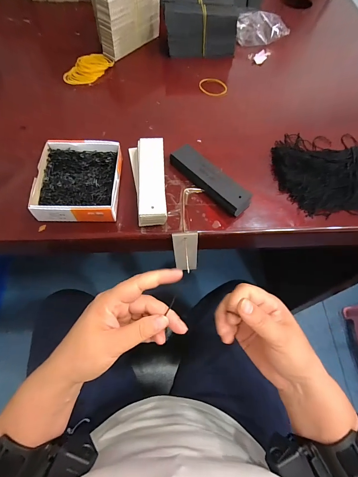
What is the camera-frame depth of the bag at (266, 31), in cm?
55.9
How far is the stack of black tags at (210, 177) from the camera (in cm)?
37.0
